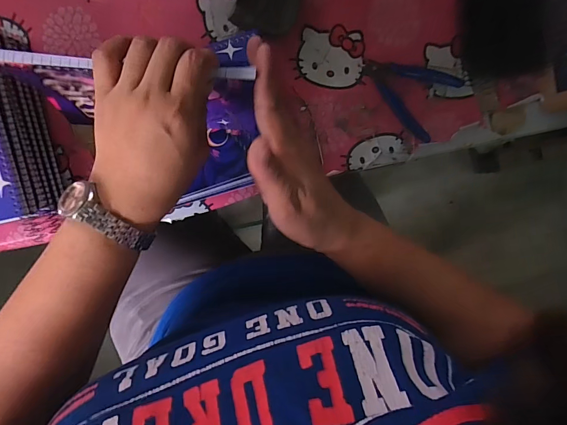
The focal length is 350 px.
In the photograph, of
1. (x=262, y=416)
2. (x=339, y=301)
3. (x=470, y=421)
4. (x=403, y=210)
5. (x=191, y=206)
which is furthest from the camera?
(x=403, y=210)

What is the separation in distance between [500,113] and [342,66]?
0.20m

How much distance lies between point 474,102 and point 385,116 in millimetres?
107

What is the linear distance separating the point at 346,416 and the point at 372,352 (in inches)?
1.58

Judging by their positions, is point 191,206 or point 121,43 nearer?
point 121,43

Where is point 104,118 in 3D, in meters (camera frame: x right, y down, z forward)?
(-0.123, -0.064, 0.236)

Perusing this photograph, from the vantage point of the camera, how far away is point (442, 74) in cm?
43.2

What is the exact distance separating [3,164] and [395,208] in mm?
1130

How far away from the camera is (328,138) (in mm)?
432

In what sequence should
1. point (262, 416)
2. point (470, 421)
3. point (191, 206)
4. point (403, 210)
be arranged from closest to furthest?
point (470, 421)
point (262, 416)
point (191, 206)
point (403, 210)

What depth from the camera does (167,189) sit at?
0.784ft

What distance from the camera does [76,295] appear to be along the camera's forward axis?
0.24 m

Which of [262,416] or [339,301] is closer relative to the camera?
[262,416]

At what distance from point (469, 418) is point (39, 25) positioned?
523 mm

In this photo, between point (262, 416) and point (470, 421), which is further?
point (262, 416)

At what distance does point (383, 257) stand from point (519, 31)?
1.117 feet

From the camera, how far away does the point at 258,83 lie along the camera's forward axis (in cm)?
25.4

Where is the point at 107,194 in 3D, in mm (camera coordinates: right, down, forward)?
(-120, -12, 235)

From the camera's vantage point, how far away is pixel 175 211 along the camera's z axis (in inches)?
16.65

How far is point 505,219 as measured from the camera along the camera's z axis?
1.07 metres

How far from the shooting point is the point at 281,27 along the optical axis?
0.41 meters

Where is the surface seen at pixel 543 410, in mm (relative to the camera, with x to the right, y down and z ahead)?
(111, 85, 157)

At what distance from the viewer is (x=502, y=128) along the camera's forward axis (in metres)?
0.44
